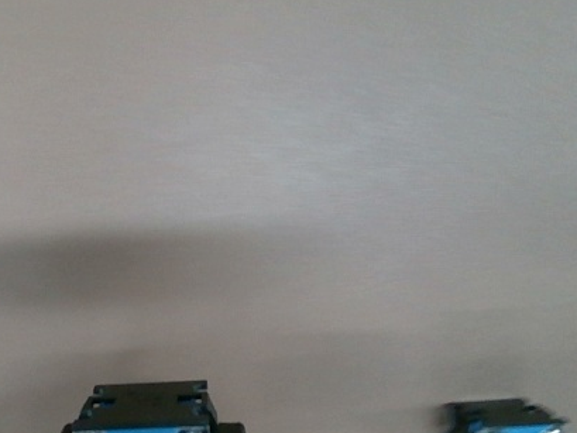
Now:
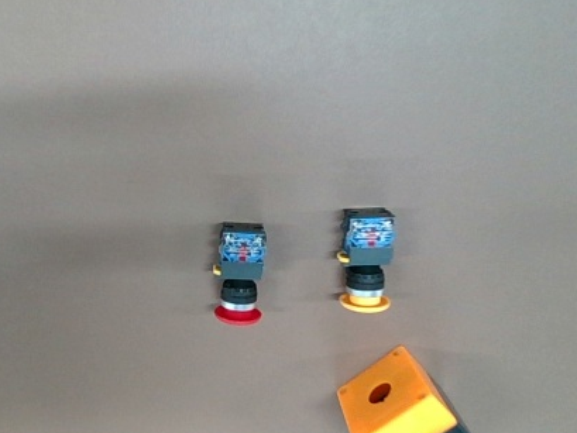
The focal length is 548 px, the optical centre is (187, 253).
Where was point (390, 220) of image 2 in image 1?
[556, 430]
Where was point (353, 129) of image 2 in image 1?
[454, 255]
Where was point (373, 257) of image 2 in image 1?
out of view
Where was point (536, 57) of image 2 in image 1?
out of view
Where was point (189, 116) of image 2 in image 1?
[152, 240]
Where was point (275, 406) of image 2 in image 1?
out of view
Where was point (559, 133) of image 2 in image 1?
out of view
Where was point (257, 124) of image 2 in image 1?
[277, 252]
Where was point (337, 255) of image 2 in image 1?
out of view
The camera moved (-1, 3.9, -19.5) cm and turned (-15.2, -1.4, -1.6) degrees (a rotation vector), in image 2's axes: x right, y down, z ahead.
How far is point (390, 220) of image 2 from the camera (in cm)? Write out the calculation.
In image 1: (556, 430)
Lens distortion: small
Corrected for the turn = (556, 430) rotated by (15.2, 1.4, 1.6) degrees = (554, 290)
Shift in x = 554 - 390 = 164 px
Pixels from centre = 554 - 187 = 367 px
Depth = (focal length * move right - pixels from centre * move ahead) / shift = (548 * (-1) - 367 * (-19.5)) / 164 = (-548 - (-7156.5)) / 164 = 6608.5 / 164 = 40.3 cm
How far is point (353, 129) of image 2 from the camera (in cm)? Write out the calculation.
In image 1: (454, 255)
Lens distortion: small
Corrected for the turn = (454, 255) rotated by (15.2, 1.4, 1.6) degrees = (482, 114)
Shift in x = 482 - 353 = 129 px
Pixels from centre = 482 - 187 = 295 px
Depth = (focal length * move right - pixels from centre * move ahead) / shift = (548 * (-1) - 295 * (-19.5)) / 129 = (-548 - (-5752.5)) / 129 = 5204.5 / 129 = 40.3 cm
